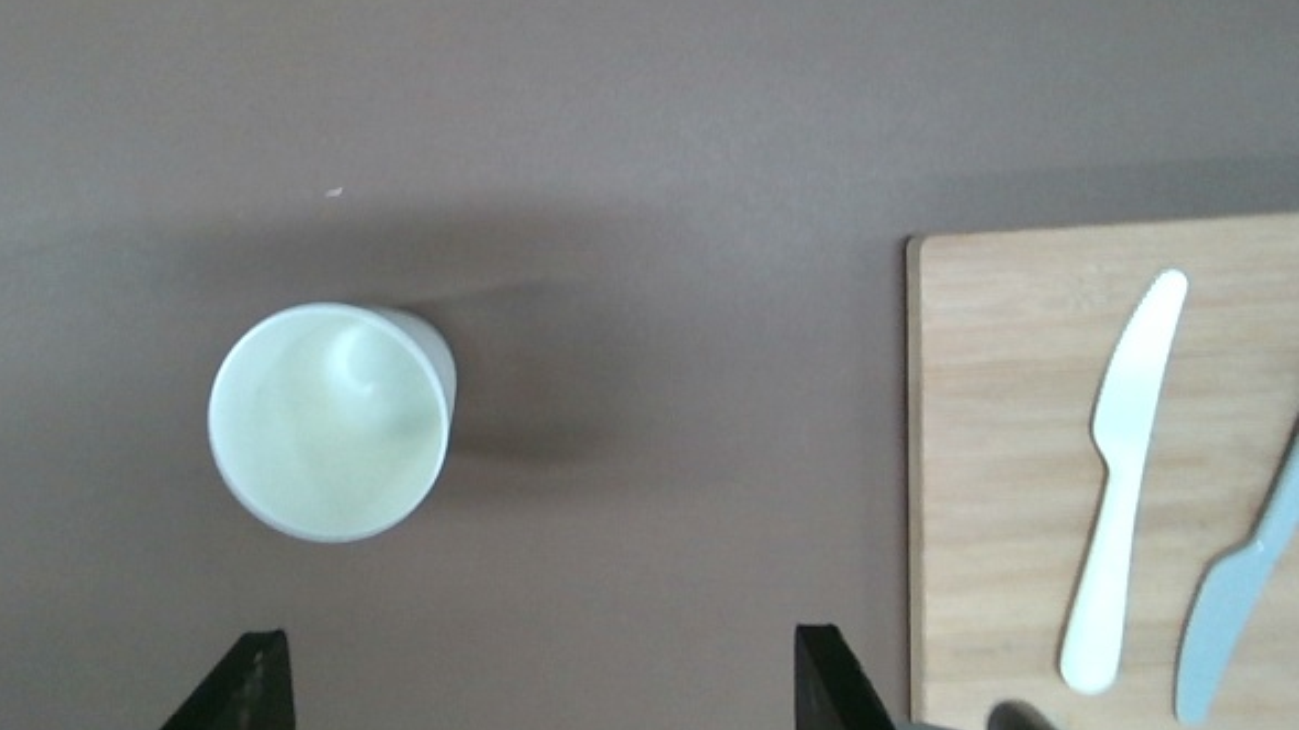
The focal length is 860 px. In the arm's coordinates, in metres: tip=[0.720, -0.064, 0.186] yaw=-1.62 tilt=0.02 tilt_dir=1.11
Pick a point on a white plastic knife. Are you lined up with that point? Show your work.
White plastic knife: at (1119, 484)
Where the gripper would land: (574, 424)
Gap right in the image ≈ 0.218 m
Gap up in the image ≈ -0.023 m
Image right, in the arm's axes = (cos(yaw), sin(yaw)) = (cos(-1.62), sin(-1.62)) = (-0.049, -0.999)
Image up, in the arm's axes = (-sin(yaw), cos(yaw)) = (0.999, -0.049)
Move = gap right × image right + gap up × image up = 0.218 × (-0.049, -0.999) + (-0.023) × (0.999, -0.049) = (-0.034, -0.217) m
New position = tip + move = (0.720, -0.064) + (-0.034, -0.217) = (0.686, -0.281) m
Distance to move = √((-0.034)² + (-0.217)²) = 0.220 m
Lined up (within 0.02 m)? 0.220 ≥ 0.02, so no
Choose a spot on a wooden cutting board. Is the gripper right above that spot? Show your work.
Wooden cutting board: at (991, 462)
Where the gripper would land: (574, 424)
Gap right in the image ≈ 0.167 m
Gap up in the image ≈ -0.014 m
Image right, in the arm's axes = (cos(yaw), sin(yaw)) = (cos(-1.62), sin(-1.62)) = (-0.049, -0.999)
Image up, in the arm's axes = (-sin(yaw), cos(yaw)) = (0.999, -0.049)
Move = gap right × image right + gap up × image up = 0.167 × (-0.049, -0.999) + (-0.014) × (0.999, -0.049) = (-0.022, -0.166) m
New position = tip + move = (0.720, -0.064) + (-0.022, -0.166) = (0.698, -0.230) m
Distance to move = √((-0.022)² + (-0.166)²) = 0.167 m
Lined up (within 0.02 m)? 0.167 ≥ 0.02, so no
